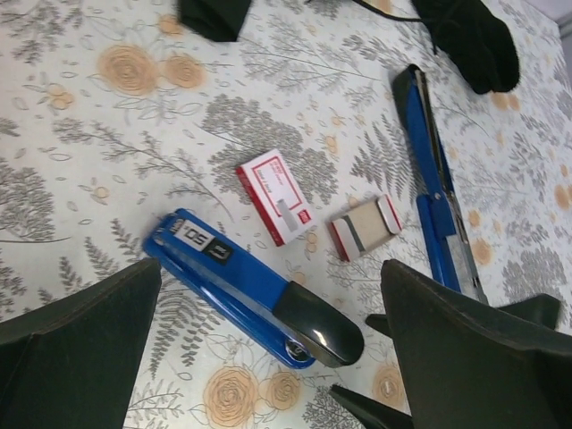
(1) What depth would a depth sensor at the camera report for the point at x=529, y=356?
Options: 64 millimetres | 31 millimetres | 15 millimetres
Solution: 64 millimetres
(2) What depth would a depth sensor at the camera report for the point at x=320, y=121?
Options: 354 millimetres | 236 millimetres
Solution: 354 millimetres
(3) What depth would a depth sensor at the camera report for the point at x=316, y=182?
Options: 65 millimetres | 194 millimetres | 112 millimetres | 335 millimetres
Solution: 335 millimetres
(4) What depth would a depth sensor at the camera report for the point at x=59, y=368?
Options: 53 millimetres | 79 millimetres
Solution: 79 millimetres
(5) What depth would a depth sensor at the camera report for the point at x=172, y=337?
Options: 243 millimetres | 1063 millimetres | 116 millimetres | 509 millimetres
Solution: 243 millimetres
